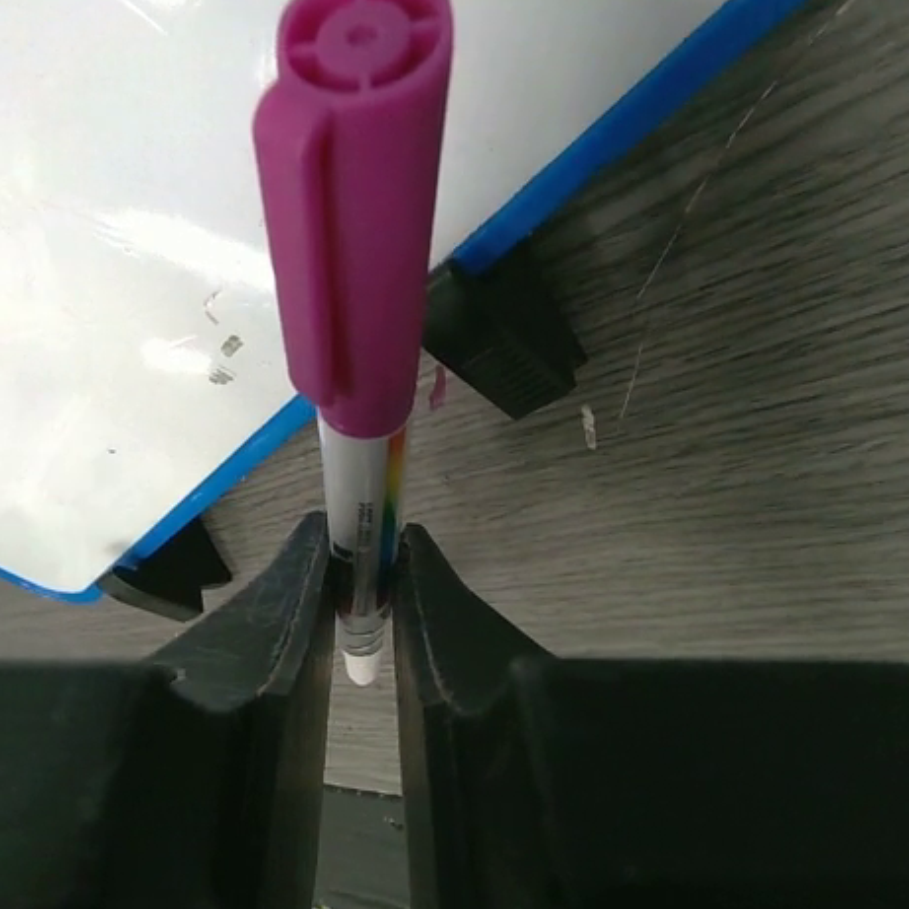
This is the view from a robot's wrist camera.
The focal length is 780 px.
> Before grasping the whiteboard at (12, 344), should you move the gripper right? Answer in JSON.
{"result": false}
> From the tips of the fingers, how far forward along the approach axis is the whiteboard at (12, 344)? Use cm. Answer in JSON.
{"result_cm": 3.8}
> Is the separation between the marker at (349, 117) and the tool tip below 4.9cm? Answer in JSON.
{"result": false}
